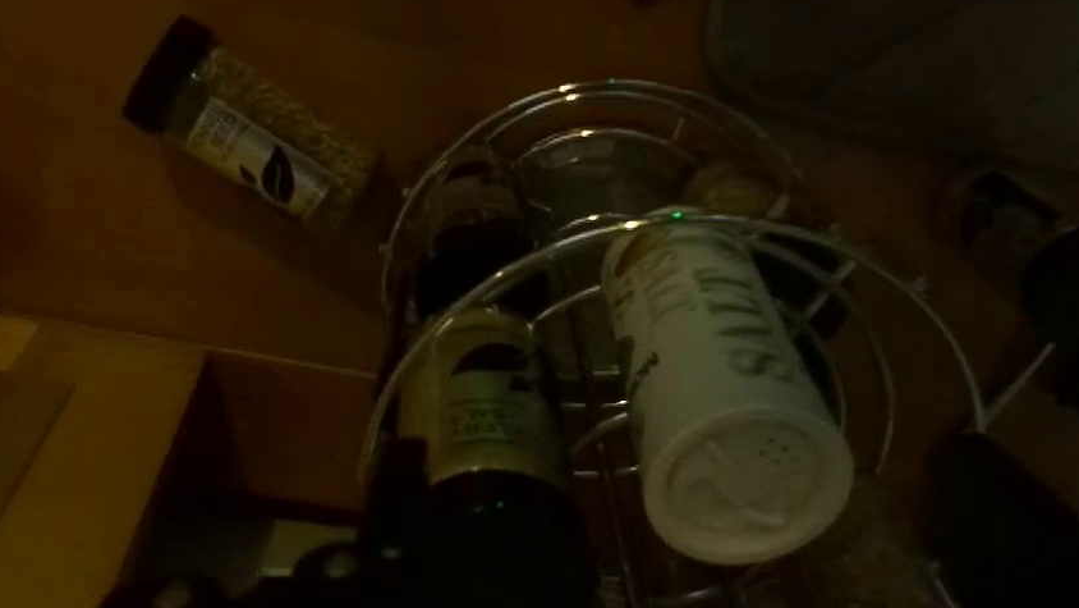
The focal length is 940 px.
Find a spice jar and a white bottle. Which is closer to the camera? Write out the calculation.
Spice jar: at (261, 137), depth ≈ 34.3 cm
White bottle: at (720, 382), depth ≈ 18.1 cm
Depths: 18.1 < 34.3
Closer to the camera: white bottle
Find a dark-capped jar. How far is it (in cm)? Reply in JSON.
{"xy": [491, 419], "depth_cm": 21.0}
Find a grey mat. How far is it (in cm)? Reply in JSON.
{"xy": [978, 22], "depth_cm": 36.5}
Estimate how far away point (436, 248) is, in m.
0.299
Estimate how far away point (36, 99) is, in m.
0.374
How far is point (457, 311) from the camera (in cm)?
23.7
